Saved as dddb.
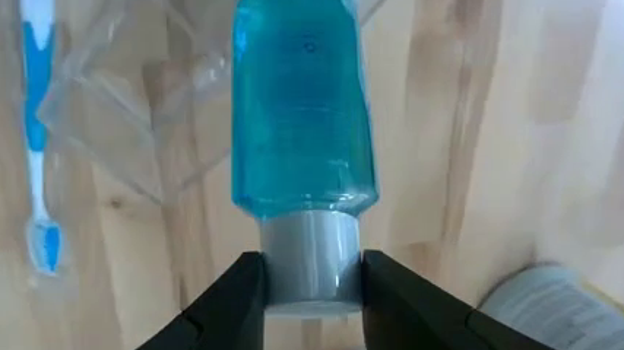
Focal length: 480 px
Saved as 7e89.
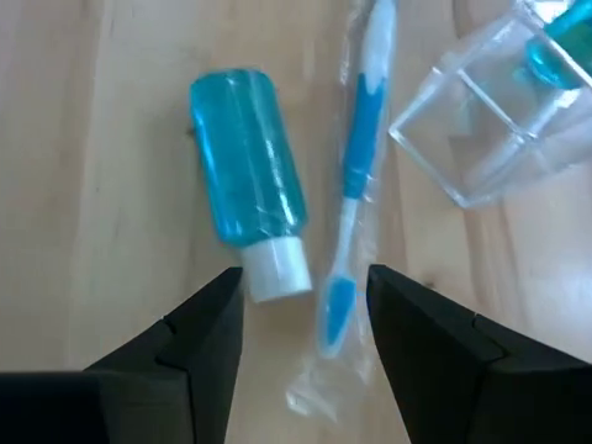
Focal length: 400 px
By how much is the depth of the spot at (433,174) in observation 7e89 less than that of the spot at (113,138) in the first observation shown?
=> 42 mm
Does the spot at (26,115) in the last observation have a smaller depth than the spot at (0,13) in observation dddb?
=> yes
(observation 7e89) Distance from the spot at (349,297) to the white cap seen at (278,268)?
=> 38 mm
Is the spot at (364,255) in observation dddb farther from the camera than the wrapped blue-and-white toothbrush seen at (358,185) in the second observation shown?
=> no
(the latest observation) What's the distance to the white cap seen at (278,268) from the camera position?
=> 144 mm
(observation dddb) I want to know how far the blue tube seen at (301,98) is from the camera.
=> 111 mm
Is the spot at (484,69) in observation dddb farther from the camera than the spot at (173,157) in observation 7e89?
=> yes
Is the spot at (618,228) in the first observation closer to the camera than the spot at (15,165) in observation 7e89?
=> no
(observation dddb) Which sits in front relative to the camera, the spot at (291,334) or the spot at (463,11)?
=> the spot at (463,11)
